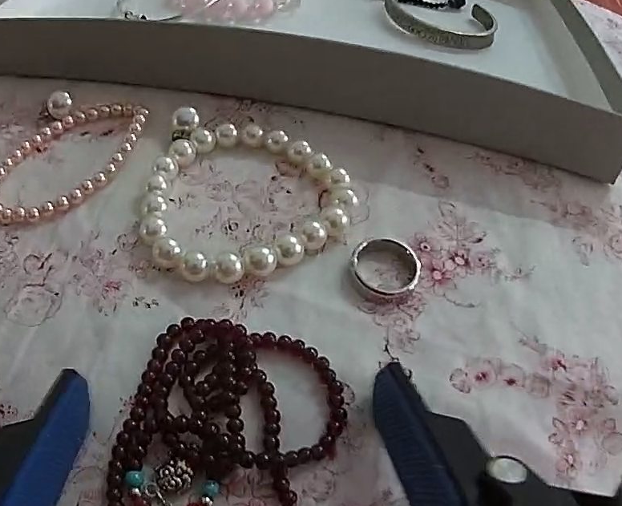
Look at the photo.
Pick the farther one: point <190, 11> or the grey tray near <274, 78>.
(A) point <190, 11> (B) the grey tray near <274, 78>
A
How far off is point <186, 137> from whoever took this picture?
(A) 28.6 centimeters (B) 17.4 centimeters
B
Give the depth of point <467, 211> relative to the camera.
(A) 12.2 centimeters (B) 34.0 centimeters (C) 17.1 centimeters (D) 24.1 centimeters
C
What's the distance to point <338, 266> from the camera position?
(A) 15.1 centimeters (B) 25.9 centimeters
A
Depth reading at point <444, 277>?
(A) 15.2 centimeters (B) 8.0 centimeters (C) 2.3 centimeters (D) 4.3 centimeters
A
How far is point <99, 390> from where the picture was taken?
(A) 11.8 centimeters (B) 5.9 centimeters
A
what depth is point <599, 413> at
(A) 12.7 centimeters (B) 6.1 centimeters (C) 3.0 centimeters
A
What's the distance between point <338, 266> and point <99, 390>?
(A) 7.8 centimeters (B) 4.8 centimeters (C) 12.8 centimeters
A
